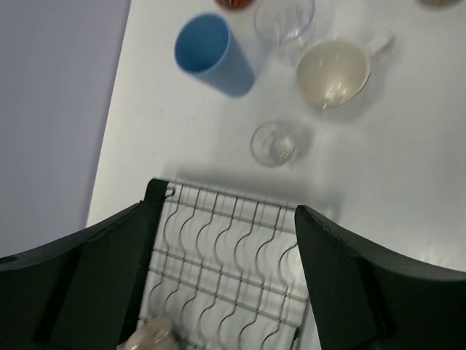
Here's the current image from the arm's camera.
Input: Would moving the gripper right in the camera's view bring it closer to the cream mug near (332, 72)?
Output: Yes
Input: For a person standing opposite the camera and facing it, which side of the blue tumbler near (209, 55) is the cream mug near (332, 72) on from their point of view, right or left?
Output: Left
